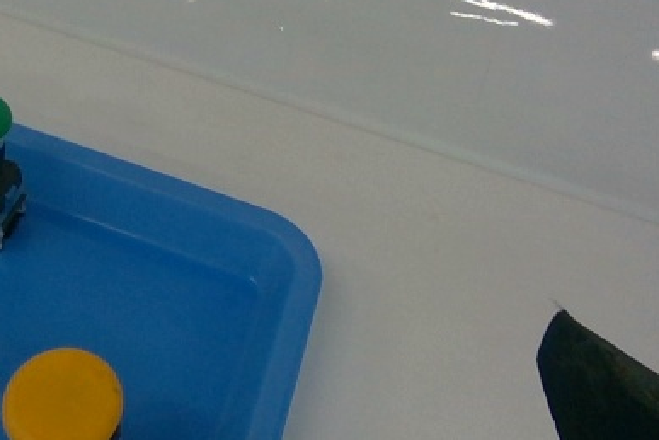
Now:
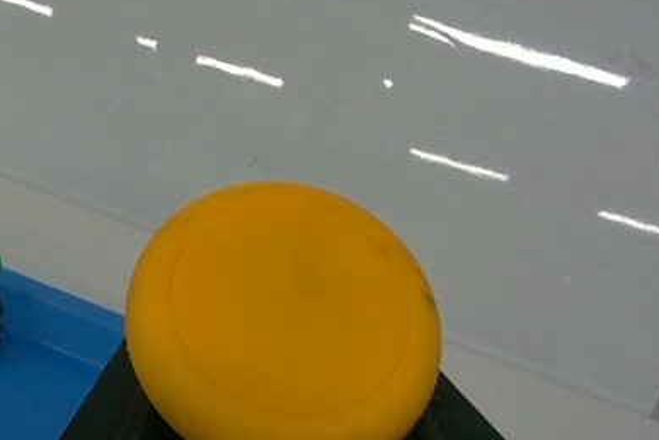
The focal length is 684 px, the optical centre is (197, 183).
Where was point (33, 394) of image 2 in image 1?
[67, 278]
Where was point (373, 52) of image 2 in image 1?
out of view
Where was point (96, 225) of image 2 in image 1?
[130, 72]
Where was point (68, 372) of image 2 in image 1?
[110, 250]
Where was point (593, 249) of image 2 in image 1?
out of view
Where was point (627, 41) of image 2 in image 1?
out of view
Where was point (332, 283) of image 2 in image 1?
moved
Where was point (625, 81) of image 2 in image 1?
out of view
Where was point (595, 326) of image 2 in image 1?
out of view
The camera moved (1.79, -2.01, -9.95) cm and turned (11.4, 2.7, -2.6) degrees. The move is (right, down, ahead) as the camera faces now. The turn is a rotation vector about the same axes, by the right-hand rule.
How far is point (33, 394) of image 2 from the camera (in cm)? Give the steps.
In image 1: (67, 278)
Lens distortion: small
With the camera's turn undone = (67, 278) rotated by (-11.4, -2.7, 2.6) degrees = (18, 417)
Shift in y = 417 - 394 = 23 px
Pixels from centre = 417 - 183 = 234 px
Depth = (focal length · move down - pixels from centre · move ahead) / shift = (684 · (-2.01) - 234 · (-9.95)) / 23 = (-1374.84 - (-2328.3)) / 23 = 953.46 / 23 = 41.5 cm
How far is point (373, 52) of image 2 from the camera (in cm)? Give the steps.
In image 1: out of view, so can't triangulate
Estimated depth ≈ 53.1 cm
